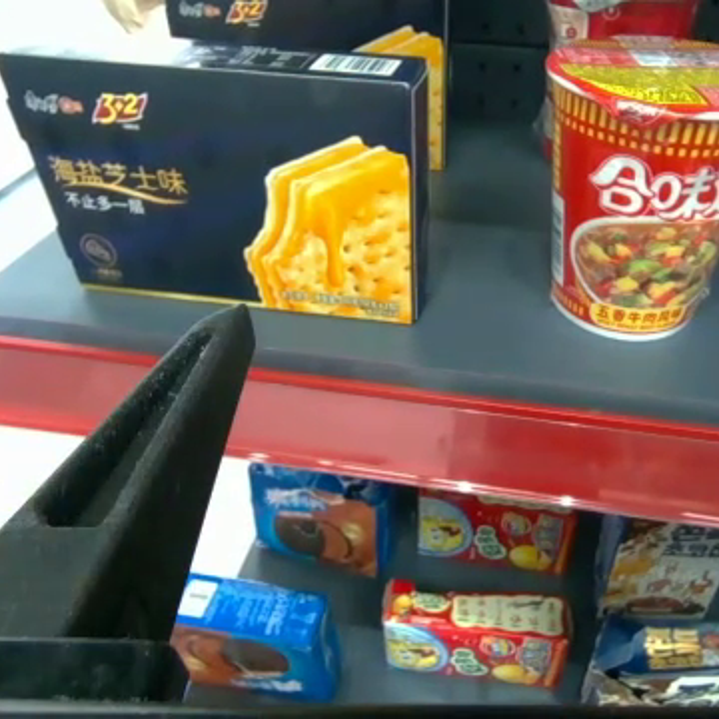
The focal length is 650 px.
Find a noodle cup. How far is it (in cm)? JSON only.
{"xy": [672, 190], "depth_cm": 27.6}
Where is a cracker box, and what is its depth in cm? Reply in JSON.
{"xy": [216, 190], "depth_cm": 32.2}
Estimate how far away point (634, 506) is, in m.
0.317
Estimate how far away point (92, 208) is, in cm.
34.6
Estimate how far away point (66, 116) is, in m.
0.316
